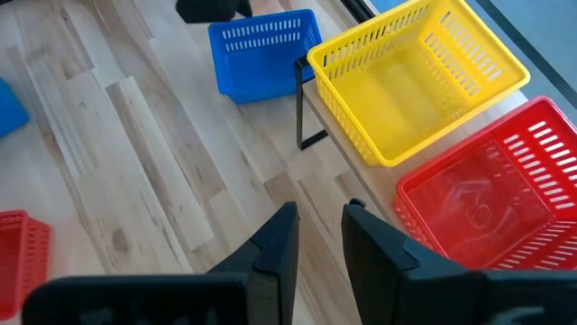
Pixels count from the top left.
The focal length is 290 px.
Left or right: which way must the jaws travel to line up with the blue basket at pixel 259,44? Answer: left
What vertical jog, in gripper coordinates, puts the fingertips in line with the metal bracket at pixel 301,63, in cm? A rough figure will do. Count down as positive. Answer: -5
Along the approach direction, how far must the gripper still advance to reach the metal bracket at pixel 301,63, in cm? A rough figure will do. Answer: 18
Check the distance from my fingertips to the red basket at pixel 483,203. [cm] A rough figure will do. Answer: 23
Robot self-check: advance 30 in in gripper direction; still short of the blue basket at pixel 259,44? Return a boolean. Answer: False
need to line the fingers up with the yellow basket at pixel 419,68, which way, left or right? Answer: right
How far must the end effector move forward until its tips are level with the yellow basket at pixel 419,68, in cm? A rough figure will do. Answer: 22
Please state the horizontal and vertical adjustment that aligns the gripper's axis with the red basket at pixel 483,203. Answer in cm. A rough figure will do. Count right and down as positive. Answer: [17, 7]
